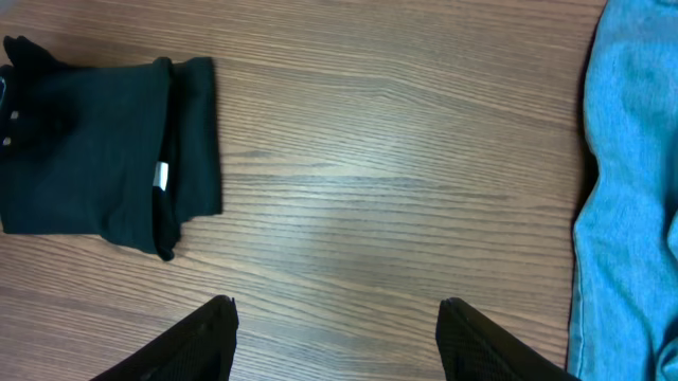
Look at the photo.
real distance the point at (160,209) to the point at (236,354) (millimeters): 171
real distance the point at (384,105) to the point at (31,163) (millimeters): 373
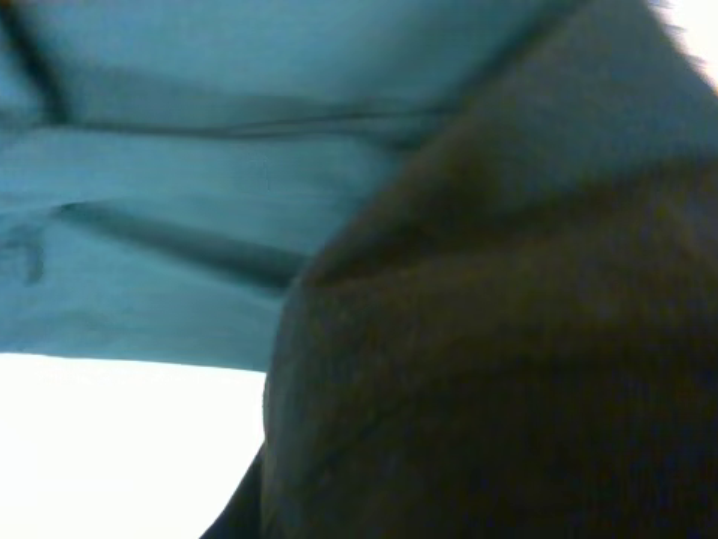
real distance the point at (319,47) to the point at (148,134) (millimeters): 74
real distance the point at (328,50) to the point at (225,110) (millimeters): 46
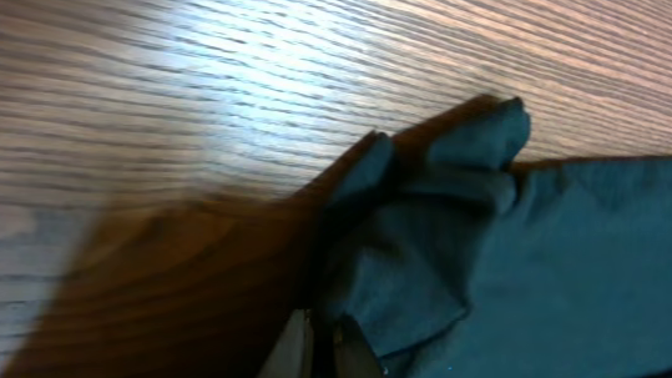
real distance the point at (501,71) to the point at (85,159) (millimeters): 171
real distance the point at (318,5) to the point at (571,82) (millimeters): 139
